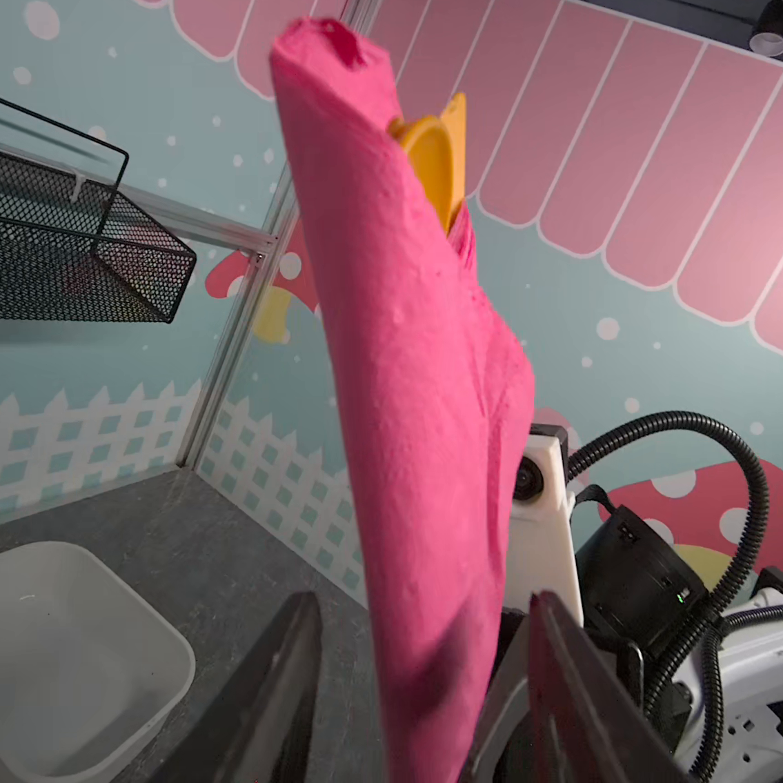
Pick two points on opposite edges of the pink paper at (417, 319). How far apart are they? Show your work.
Actual span ≈ 13.0 cm
Endpoints: (372, 44), (481, 703)
Span in pixels = √((481 - 372)² + (703 - 44)²) = 668 px
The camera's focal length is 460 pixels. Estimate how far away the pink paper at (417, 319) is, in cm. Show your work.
Distance from the camera = focal length × actual span / span in pixels = 460 × 13.0 / 668 = 9.0 cm
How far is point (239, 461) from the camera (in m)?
0.90
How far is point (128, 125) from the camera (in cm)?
56.1
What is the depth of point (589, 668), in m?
0.07
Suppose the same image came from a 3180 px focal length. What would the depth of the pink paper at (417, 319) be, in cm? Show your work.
Distance from the camera = focal length × actual span / span in pixels = 3180 × 13.0 / 668 = 61.9 cm
